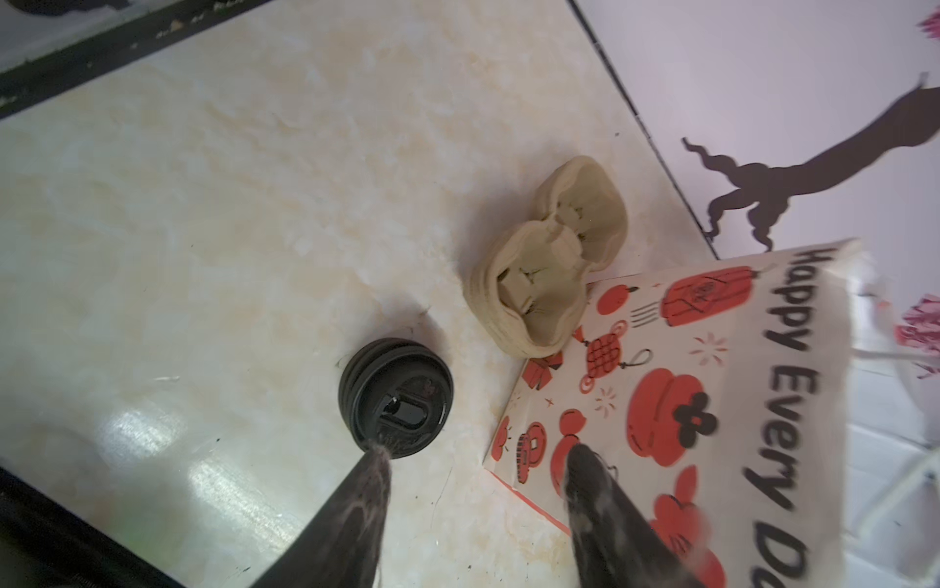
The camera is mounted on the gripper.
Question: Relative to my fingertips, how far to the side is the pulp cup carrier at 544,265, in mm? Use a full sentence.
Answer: Measured left/right from the fingertips, the pulp cup carrier at 544,265 sits 74 mm right.

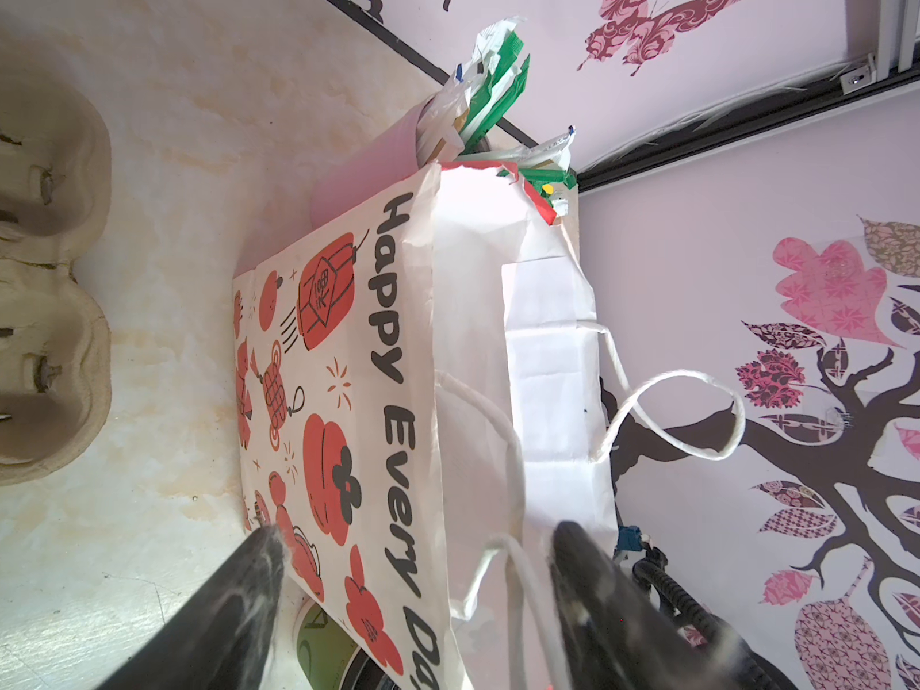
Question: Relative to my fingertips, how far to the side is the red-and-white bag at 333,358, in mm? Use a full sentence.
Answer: Measured left/right from the fingertips, the red-and-white bag at 333,358 sits 35 mm left.

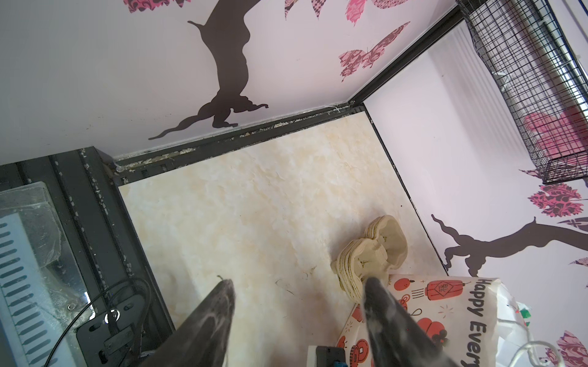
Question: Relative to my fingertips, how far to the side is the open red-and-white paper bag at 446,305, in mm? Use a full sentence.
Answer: Measured left/right from the fingertips, the open red-and-white paper bag at 446,305 sits 237 mm right.

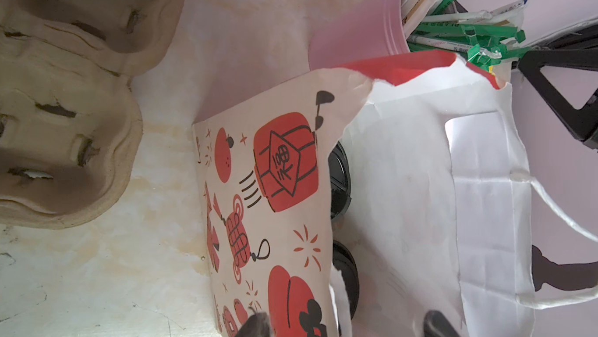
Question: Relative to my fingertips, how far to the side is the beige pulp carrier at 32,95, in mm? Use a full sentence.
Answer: Measured left/right from the fingertips, the beige pulp carrier at 32,95 sits 219 mm left.

